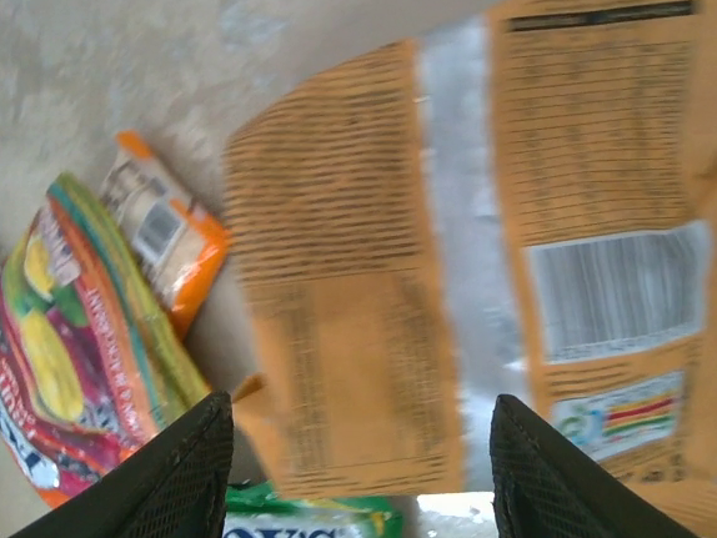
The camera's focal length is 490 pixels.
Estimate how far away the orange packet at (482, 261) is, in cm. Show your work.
Physical size: about 11.8 cm
Endpoints: (467, 488), (501, 4)
Size in pixels = sqrt((501 - 467)^2 + (488 - 4)^2) = 485 px
Depth = focal length * physical size / size in pixels = 490 * 11.8 / 485 = 11.9 cm
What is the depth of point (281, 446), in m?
0.12
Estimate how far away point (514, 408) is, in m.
0.08
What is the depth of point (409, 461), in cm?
12.1
